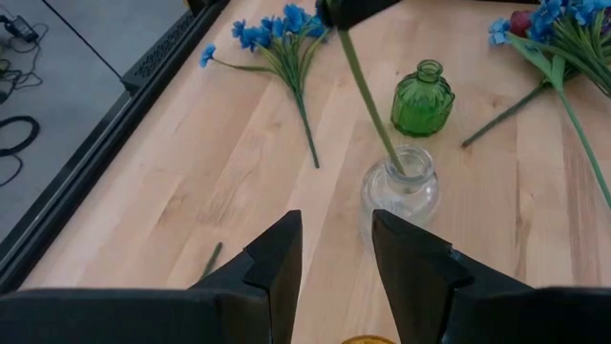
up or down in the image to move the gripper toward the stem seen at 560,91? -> up
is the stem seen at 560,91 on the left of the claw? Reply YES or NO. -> NO
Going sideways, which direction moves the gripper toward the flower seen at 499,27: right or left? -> right
